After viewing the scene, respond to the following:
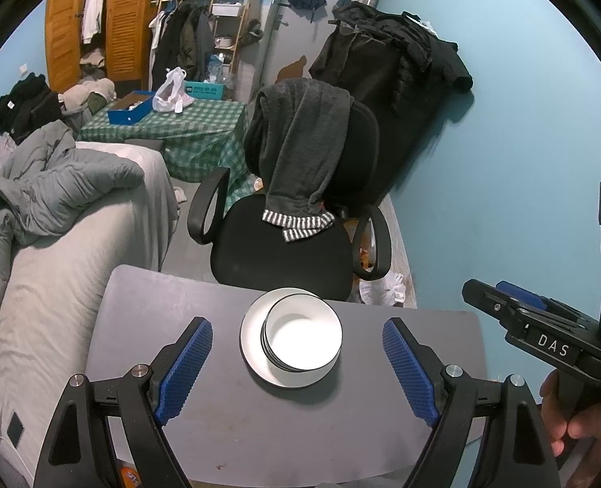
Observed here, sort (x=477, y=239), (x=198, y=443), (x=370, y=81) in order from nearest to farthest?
(x=198, y=443) < (x=477, y=239) < (x=370, y=81)

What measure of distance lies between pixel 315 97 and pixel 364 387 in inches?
30.17

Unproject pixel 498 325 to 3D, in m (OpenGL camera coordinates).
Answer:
(0.560, -0.224, -0.505)

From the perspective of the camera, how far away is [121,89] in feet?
4.609

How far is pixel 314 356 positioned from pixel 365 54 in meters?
0.914

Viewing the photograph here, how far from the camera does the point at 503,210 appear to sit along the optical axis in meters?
0.542

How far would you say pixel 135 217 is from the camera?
81.4 cm

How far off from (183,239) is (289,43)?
2.259 meters

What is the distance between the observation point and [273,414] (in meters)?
0.343

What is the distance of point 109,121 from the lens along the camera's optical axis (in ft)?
3.573

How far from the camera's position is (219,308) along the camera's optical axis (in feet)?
1.390

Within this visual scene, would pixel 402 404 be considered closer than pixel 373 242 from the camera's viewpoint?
Yes

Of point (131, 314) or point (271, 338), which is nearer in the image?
point (271, 338)

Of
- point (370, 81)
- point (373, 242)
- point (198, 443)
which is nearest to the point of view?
point (198, 443)

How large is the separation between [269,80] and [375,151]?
2.283 m

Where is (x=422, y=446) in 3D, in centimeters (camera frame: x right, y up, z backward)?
(26.5, -42.8, -34.6)

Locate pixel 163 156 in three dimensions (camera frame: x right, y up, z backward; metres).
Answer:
(-0.828, 0.540, -1.280)

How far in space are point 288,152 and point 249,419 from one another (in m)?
0.742

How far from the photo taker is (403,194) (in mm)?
1091

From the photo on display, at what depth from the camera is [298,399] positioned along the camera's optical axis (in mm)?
369

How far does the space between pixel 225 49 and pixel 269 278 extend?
6.117 ft

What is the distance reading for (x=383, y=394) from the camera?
1.335 ft

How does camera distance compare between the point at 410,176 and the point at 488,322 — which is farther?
the point at 410,176
